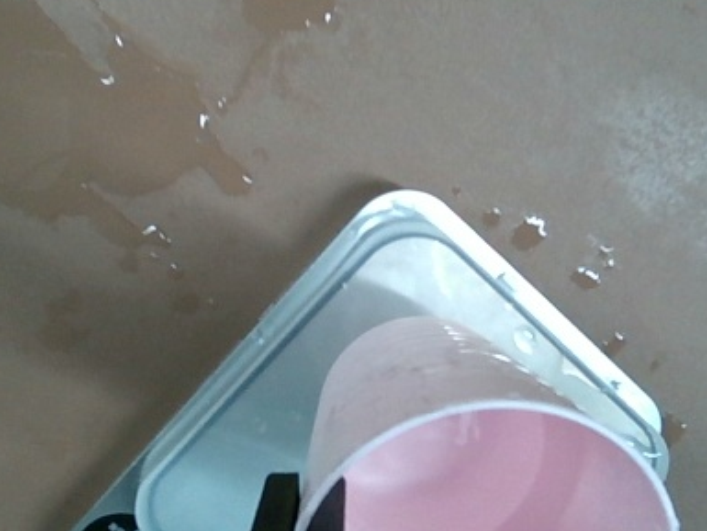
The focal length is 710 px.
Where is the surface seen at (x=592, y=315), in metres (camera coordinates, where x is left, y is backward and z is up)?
(-0.092, -0.274, -0.019)

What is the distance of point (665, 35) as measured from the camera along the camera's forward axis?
0.822 ft

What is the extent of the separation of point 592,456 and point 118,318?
0.167 m

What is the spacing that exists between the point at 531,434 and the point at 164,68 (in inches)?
6.46

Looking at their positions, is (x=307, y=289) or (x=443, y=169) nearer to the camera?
(x=307, y=289)

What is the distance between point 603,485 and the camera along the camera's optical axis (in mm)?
168

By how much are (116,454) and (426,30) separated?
0.630 ft

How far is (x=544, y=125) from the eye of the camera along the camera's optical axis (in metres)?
0.254

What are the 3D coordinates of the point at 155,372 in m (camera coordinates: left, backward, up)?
(0.073, -0.262, -0.039)

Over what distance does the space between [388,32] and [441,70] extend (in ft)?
0.074

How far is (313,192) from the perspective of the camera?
9.90 inches

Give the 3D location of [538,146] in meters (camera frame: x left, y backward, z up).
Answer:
(-0.066, -0.256, 0.043)

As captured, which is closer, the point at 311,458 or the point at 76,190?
the point at 311,458

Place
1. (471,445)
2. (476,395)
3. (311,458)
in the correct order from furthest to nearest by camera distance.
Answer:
1. (471,445)
2. (311,458)
3. (476,395)

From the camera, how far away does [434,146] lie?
0.252 m

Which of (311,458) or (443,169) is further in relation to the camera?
(443,169)

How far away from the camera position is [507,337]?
0.230 metres

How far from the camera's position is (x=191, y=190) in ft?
0.810

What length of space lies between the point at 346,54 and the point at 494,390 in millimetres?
140

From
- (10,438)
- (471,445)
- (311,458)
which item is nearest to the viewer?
(311,458)

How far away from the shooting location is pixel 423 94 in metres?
0.247

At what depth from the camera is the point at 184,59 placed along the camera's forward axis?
0.775ft

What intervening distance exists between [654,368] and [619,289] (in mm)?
38
